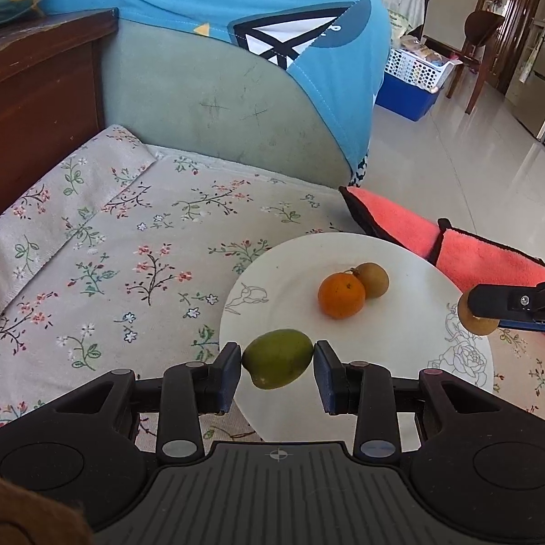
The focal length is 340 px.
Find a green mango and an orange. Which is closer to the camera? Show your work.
Green mango: pixel (280, 355), depth ≈ 14.3 cm
Orange: pixel (341, 295), depth ≈ 23.0 cm
Comparison: 14.3 < 23.0
Closer to the camera: green mango
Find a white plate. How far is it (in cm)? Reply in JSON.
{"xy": [409, 330], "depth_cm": 24.5}
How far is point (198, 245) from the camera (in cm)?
28.0
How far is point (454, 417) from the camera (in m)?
0.066
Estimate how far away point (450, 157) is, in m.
1.325
